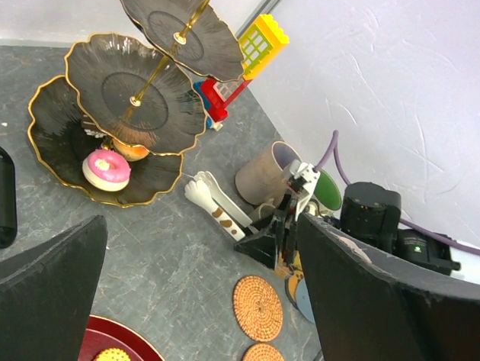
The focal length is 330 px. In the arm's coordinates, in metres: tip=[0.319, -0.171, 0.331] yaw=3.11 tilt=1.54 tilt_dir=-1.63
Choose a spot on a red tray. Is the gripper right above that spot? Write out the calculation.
Red tray: pixel (107, 334)
Spot straight below the gripper: (50, 343)
Gap right in the picture: about 0.061 m
Gap up in the picture: about 0.014 m
Picture right, in the arm's axes = (cos(yaw), sin(yaw)) = (cos(3.11), sin(3.11)) = (-1.000, 0.032)
Picture up, in the arm's axes = (-sin(yaw), cos(yaw)) = (-0.032, -1.000)
Move = gap right * picture right + gap up * picture up = 0.061 * (-1.000, 0.032) + 0.014 * (-0.032, -1.000) = (-0.061, -0.012) m
Goal = tip + move = (0.319, -0.171) + (-0.061, -0.012) = (0.258, -0.183) m
Distance to move = sqrt((-0.061)^2 + (-0.012)^2) = 0.062 m
Lined up (within 0.02 m)? 0.062 >= 0.02, so no
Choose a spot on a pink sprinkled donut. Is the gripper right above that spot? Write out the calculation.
Pink sprinkled donut: pixel (105, 166)
Spot straight below the gripper: (50, 343)
Gap right in the picture: about 0.007 m
Gap up in the picture: about 0.220 m
Picture right, in the arm's axes = (cos(yaw), sin(yaw)) = (cos(3.11), sin(3.11)) = (-1.000, 0.032)
Picture up, in the arm's axes = (-sin(yaw), cos(yaw)) = (-0.032, -1.000)
Move = gap right * picture right + gap up * picture up = 0.007 * (-1.000, 0.032) + 0.220 * (-0.032, -1.000) = (-0.014, -0.220) m
Goal = tip + move = (0.319, -0.171) + (-0.014, -0.220) = (0.305, -0.391) m
Distance to move = sqrt((-0.014)^2 + (-0.220)^2) = 0.220 m
Lined up (within 0.02 m)? 0.220 >= 0.02, so no
